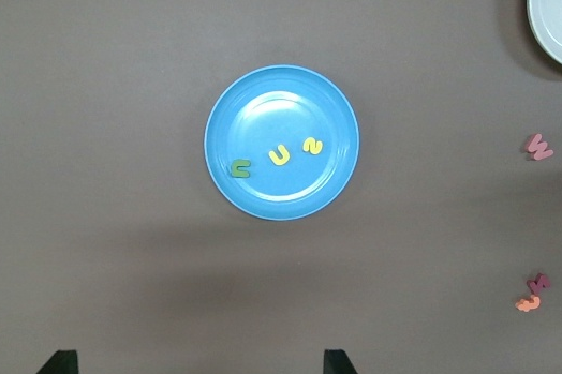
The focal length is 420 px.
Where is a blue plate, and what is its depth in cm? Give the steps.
Location: (281, 138)
Opposite edges: (282, 65), (282, 220)
Span in pixels = 220 - 65 = 155 px
True span ≈ 19.6 cm
Distance = focal length * true span / span in pixels = 420 * 19.6 / 155 = 53.1 cm
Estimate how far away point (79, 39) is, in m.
0.529
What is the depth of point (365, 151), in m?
0.553
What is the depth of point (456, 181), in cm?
55.9
